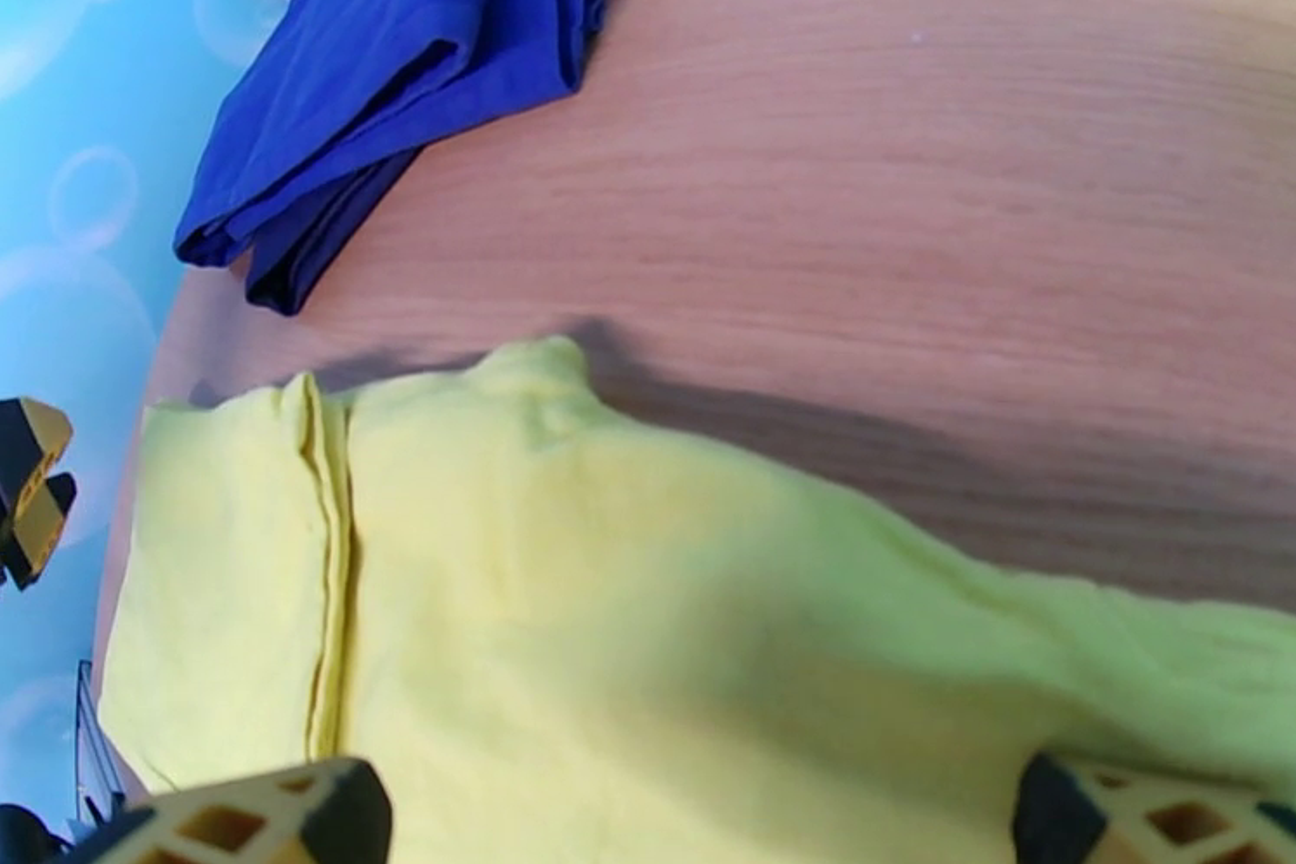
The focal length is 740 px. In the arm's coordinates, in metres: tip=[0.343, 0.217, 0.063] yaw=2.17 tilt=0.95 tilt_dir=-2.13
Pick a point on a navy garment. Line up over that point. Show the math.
Navy garment: at (453, 18)
Going straight down, the gripper lands at: (810, 784)
Error right in the image ≈ -0.098 m
Error up in the image ≈ 0.229 m
Image right, in the arm's axes = (cos(yaw), sin(yaw)) = (cos(2.17), sin(2.17)) = (-0.564, 0.826)
Image up, in the arm's axes = (-sin(yaw), cos(yaw)) = (-0.826, -0.564)
Move = error right · image right + error up · image up = -0.098 · (-0.564, 0.826) + 0.229 · (-0.826, -0.564) = (-0.134, -0.210) m
Target = tip + move = (0.343, 0.217) + (-0.134, -0.210) = (0.209, 0.007) m
Distance to move = √((-0.134)² + (-0.210)²) = 0.249 m
Lined up to begin with (within 0.02 m)? 0.249 ≥ 0.02, so no
